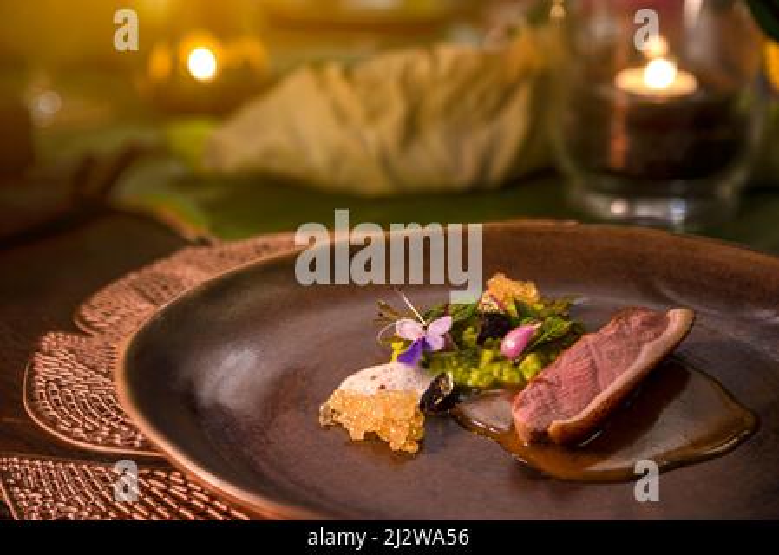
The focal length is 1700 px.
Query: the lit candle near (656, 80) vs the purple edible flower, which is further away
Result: Farther: the lit candle
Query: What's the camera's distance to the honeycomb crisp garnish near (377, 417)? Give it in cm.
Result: Around 54.3 centimeters.
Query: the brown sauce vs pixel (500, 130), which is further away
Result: Farther: pixel (500, 130)
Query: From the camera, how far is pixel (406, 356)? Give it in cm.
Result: Close to 57.7 centimeters.
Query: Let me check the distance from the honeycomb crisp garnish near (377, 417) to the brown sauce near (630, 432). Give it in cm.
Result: Best guess: 8.1 centimeters.
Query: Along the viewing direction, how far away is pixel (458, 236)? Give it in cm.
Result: The camera is 65.8 centimeters from pixel (458, 236).
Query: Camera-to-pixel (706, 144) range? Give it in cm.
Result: The depth is 82.6 centimeters.
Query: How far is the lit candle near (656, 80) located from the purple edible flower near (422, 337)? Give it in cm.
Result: Approximately 29.9 centimeters.
